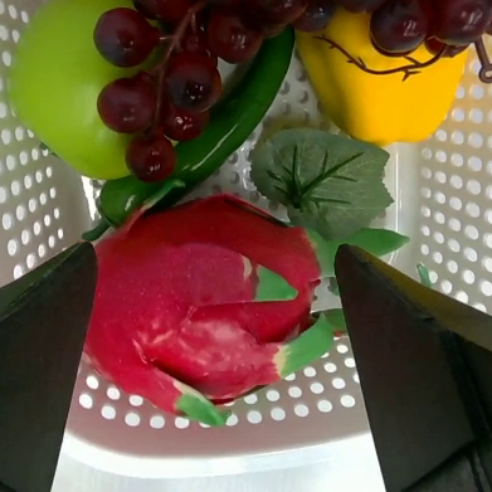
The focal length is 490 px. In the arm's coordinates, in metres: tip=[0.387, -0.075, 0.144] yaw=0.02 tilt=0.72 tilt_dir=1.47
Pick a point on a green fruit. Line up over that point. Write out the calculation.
Green fruit: at (61, 73)
Going straight down, the gripper lands at: (204, 215)
Error right in the image ~ -0.056 m
Error up in the image ~ 0.058 m
Image right, in the arm's axes = (cos(yaw), sin(yaw)) = (cos(0.02), sin(0.02)) = (1.000, 0.020)
Image up, in the arm's axes = (-sin(yaw), cos(yaw)) = (-0.020, 1.000)
Move = error right * image right + error up * image up = -0.056 * (1.000, 0.020) + 0.058 * (-0.020, 1.000) = (-0.057, 0.057) m
Target = tip + move = (0.387, -0.075) + (-0.057, 0.057) = (0.330, -0.018) m
Distance to move = sqrt((-0.057)**2 + 0.057**2) = 0.081 m
Already lined up (within 0.02 m)? 0.081 >= 0.02, so no
